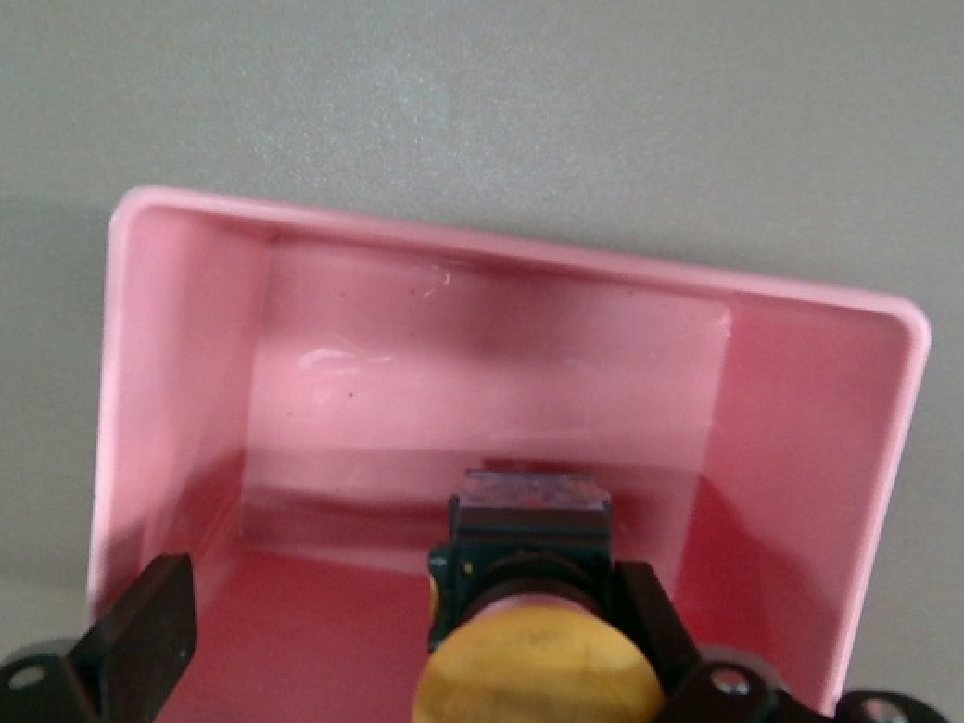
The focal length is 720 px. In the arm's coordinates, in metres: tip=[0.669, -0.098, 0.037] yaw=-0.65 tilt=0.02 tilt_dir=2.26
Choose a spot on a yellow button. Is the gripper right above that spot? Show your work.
Yellow button: pixel (534, 686)
Where the gripper would land: (419, 513)
Gap right in the picture ≈ 0.024 m
Gap up in the picture ≈ 0.007 m (measured in the arm's xy plane; from this camera angle, the point appears below the landing spot)
Picture right, in the arm's axes = (cos(yaw), sin(yaw)) = (cos(-0.65), sin(-0.65)) = (0.796, -0.605)
Picture up, in the arm's axes = (-sin(yaw), cos(yaw)) = (0.605, 0.796)
Move = gap right * picture right + gap up * picture up = 0.024 * (0.796, -0.605) + 0.007 * (0.605, 0.796) = (0.023, -0.009) m
New position = tip + move = (0.669, -0.098) + (0.023, -0.009) = (0.692, -0.107) m
Length of the move = sqrt(0.023^2 + (-0.009)^2) = 0.025 m
Lined up (within 0.02 m)? 0.025 >= 0.02, so no
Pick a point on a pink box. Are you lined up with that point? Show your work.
Pink box: pixel (175, 408)
Where the gripper would land: (419, 513)
Gap right in the picture ≈ -0.048 m
Gap up in the picture ≈ 0.043 m
Picture right, in the arm's axes = (cos(yaw), sin(yaw)) = (cos(-0.65), sin(-0.65)) = (0.796, -0.605)
Picture up, in the arm's axes = (-sin(yaw), cos(yaw)) = (0.605, 0.796)
Move = gap right * picture right + gap up * picture up = -0.048 * (0.796, -0.605) + 0.043 * (0.605, 0.796) = (-0.012, 0.063) m
New position = tip + move = (0.669, -0.098) + (-0.012, 0.063) = (0.657, -0.035) m
Length of the move = sqrt((-0.012)^2 + 0.063^2) = 0.064 m
Lined up (within 0.02 m)? 0.064 >= 0.02, so no
